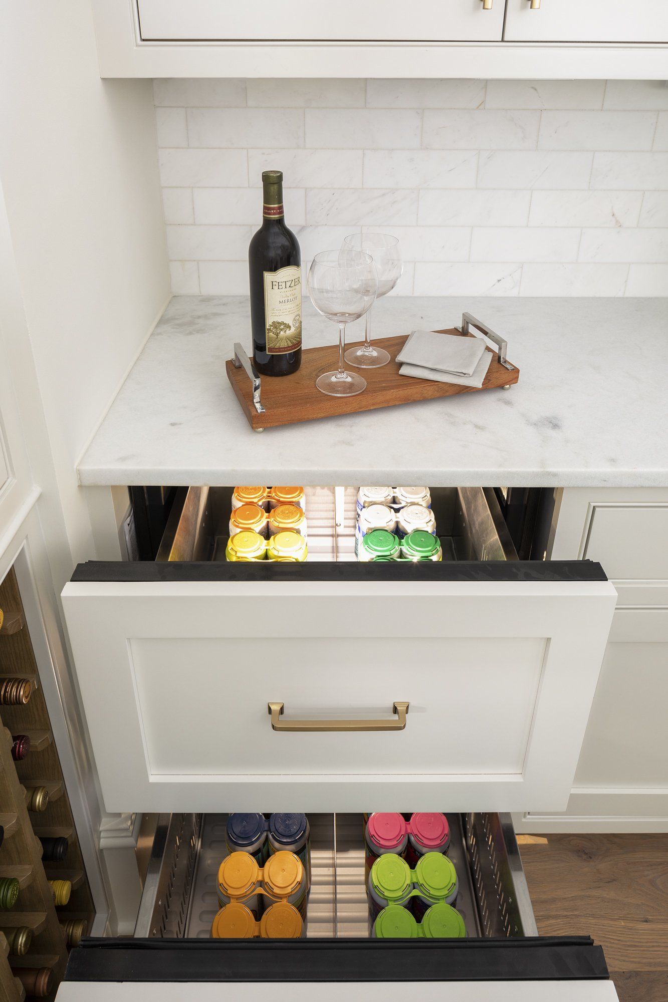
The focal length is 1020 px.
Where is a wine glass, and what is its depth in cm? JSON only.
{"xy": [342, 305], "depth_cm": 138.8}
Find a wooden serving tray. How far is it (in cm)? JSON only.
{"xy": [376, 394], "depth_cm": 143.0}
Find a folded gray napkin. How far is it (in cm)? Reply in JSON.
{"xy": [451, 376], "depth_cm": 146.2}
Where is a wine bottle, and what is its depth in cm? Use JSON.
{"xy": [276, 284], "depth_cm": 140.5}
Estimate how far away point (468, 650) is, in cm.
122.7
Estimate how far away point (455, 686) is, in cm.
125.8
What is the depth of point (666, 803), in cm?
163.1
